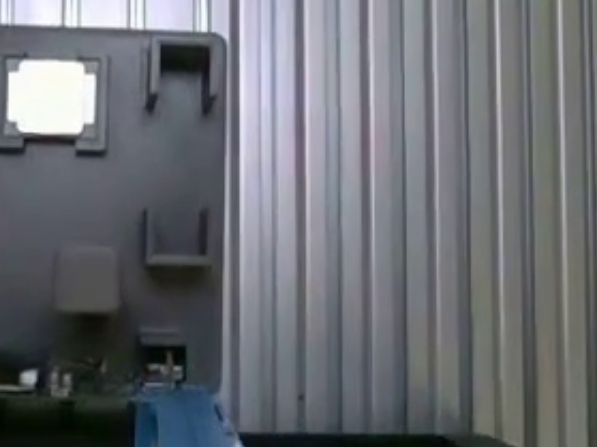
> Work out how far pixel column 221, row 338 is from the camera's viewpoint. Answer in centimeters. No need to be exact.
49 cm
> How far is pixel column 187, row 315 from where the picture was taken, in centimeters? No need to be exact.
48 cm
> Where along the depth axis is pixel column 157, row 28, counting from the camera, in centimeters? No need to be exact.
50 cm
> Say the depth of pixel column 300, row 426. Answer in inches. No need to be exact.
20 in
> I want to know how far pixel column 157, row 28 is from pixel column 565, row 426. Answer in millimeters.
343 mm
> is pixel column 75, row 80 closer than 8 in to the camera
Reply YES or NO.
NO
